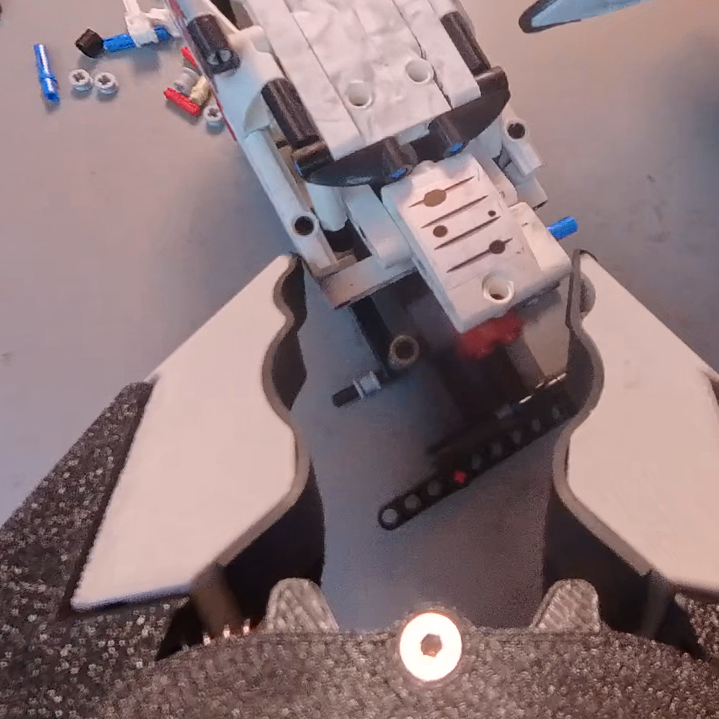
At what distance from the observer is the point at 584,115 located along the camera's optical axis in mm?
209

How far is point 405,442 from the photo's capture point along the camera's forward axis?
0.187m

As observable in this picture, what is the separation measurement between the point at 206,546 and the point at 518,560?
5.30 inches

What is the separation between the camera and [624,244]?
0.196 m

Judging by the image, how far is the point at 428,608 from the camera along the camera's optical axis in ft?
0.575

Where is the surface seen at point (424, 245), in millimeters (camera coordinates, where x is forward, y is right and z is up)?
(119, 16, 27)

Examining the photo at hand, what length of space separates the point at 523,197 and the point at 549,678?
0.404 ft

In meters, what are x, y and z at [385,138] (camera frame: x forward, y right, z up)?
(0.119, 0.007, 0.052)

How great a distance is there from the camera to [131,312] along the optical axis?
0.202 m

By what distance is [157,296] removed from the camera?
0.203m

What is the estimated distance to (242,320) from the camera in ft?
0.364

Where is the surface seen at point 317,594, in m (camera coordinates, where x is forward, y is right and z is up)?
(0.063, -0.004, -0.026)

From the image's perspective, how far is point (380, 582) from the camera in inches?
7.01

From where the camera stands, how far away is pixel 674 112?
20.6 centimetres
